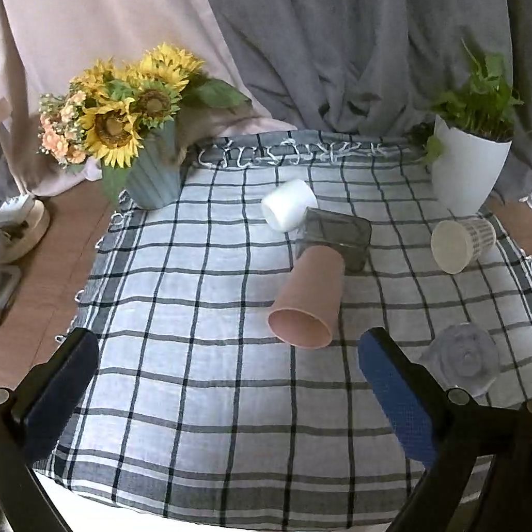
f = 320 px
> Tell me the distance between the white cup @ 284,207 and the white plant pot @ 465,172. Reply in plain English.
Best guess: 11.8 inches.
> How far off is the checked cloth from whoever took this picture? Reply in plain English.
It's 11.7 inches away.
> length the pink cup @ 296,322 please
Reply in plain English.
About 4.8 inches.
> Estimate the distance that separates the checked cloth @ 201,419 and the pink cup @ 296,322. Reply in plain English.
About 6.0 inches, straight-line.
